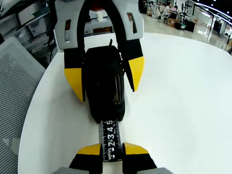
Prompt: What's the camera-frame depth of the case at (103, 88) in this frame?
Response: 110 millimetres

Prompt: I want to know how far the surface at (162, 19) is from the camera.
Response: 3653 millimetres

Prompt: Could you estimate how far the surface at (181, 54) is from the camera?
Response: 286 millimetres

